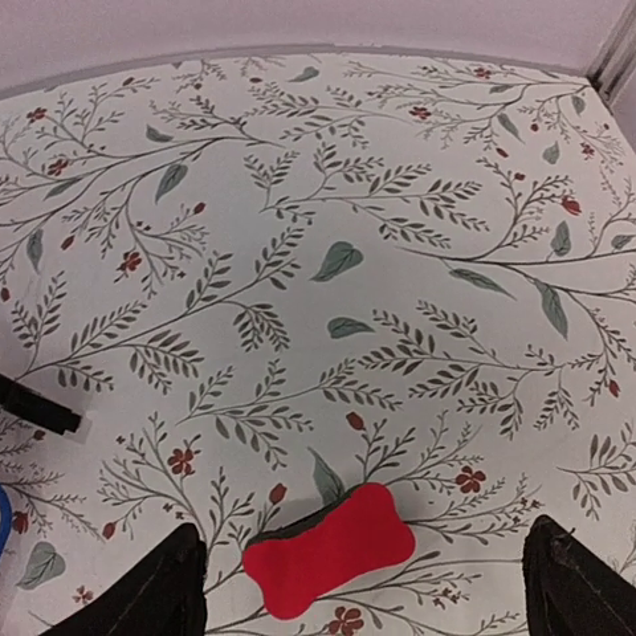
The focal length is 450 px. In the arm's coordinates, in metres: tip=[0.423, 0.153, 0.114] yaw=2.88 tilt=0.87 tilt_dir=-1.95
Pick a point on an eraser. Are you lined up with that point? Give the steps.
Eraser: at (327, 550)
Going straight down, the gripper lands at: (337, 529)
Gap right in the image ≈ -0.005 m
Gap up in the image ≈ -0.010 m
Image right, in the arm's axes = (cos(yaw), sin(yaw)) = (cos(2.88), sin(2.88)) = (-0.966, 0.259)
Image up, in the arm's axes = (-sin(yaw), cos(yaw)) = (-0.259, -0.966)
Move = gap right × image right + gap up × image up = -0.005 × (-0.966, 0.259) + (-0.010) × (-0.259, -0.966) = (0.007, 0.008) m
Target = tip + move = (0.423, 0.153) + (0.007, 0.008) = (0.430, 0.161) m
Distance to move = √(0.007² + 0.008²) = 0.011 m
Lined up (within 0.02 m)? 0.011 < 0.02, so yes
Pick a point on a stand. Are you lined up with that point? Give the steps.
Stand: at (19, 398)
Going straight down, the gripper lands at: (337, 529)
Gap right in the image ≈ -0.144 m
Gap up in the image ≈ 0.044 m
Image right, in the arm's axes = (cos(yaw), sin(yaw)) = (cos(2.88), sin(2.88)) = (-0.966, 0.259)
Image up, in the arm's axes = (-sin(yaw), cos(yaw)) = (-0.259, -0.966)
Move = gap right × image right + gap up × image up = -0.144 × (-0.966, 0.259) + 0.044 × (-0.259, -0.966) = (0.128, -0.080) m
Target = tip + move = (0.423, 0.153) + (0.128, -0.080) = (0.551, 0.073) m
Distance to move = √(0.128² + (-0.080)²) = 0.151 m
Lined up (within 0.02 m)? 0.151 ≥ 0.02, so no
